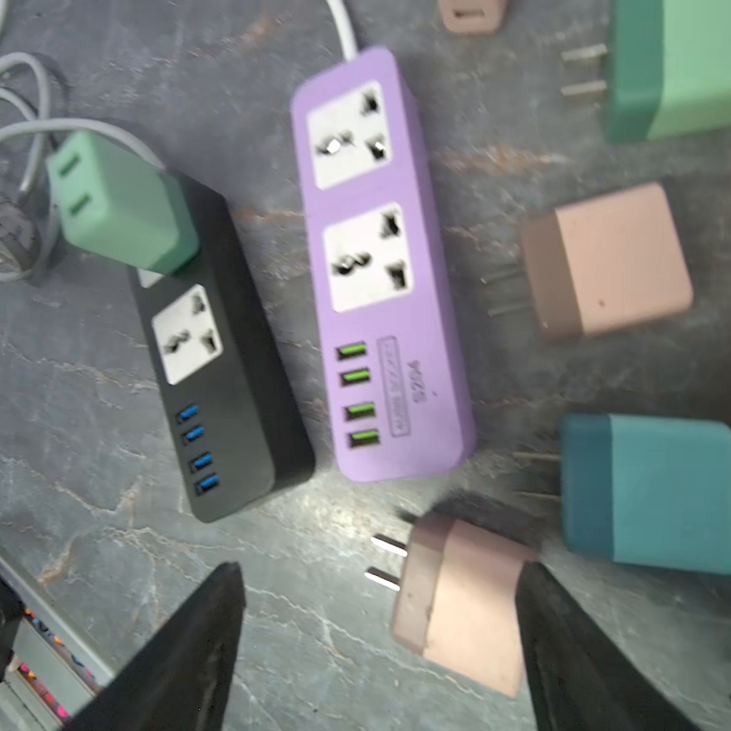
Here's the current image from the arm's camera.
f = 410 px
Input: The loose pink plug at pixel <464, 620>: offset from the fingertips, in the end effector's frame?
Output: 3.1 cm right / 5.0 cm down / 2.4 cm forward
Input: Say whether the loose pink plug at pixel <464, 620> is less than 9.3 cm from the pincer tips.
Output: yes
